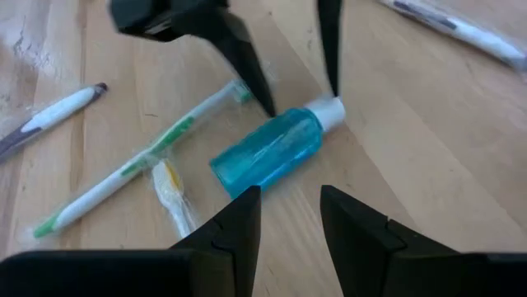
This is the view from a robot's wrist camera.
How far is the white cap from the end effector fingertips? Roughly is fine. Don't use digits. Eight centimetres.
